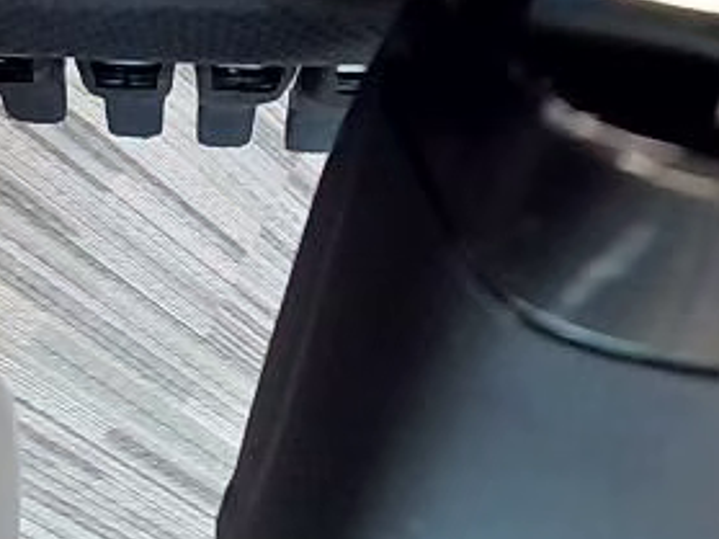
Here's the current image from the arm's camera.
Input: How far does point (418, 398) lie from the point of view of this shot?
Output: 5.2 centimeters
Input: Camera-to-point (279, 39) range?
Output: 6.5 centimeters
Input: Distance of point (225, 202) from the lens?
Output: 68.3 centimeters
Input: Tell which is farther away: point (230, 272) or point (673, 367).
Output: point (230, 272)
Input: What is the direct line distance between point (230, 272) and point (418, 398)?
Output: 64.6 centimeters
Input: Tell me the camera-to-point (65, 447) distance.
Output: 58.7 centimeters
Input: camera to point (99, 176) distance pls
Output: 60.4 centimeters
